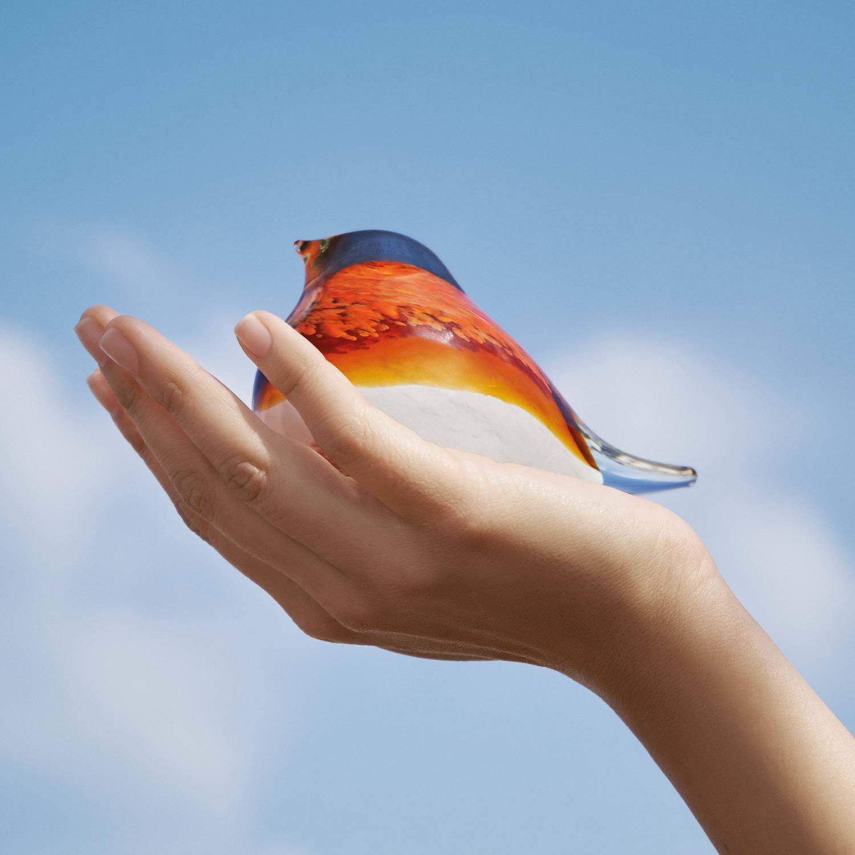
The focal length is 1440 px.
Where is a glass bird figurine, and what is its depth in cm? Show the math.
Position in the image: (440, 363)
Edges: (297, 247), (676, 487)
Span in the image = √((676 - 297)² + (487 - 247)²) = 449 px
Real span ≈ 12.3 cm
Depth = focal length × real span / span in the image = 1440 × 12.3 / 449 = 39.4 cm
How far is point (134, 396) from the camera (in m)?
0.366
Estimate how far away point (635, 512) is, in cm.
36.8
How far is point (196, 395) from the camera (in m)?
0.343
